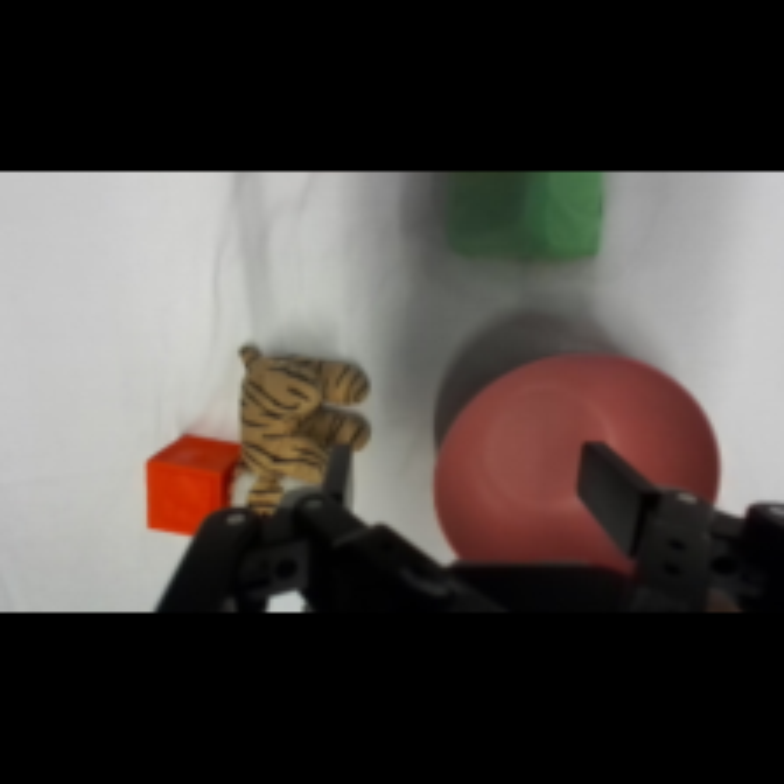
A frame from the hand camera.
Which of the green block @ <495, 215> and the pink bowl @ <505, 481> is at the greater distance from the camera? the pink bowl
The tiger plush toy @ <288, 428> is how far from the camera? 0.282m
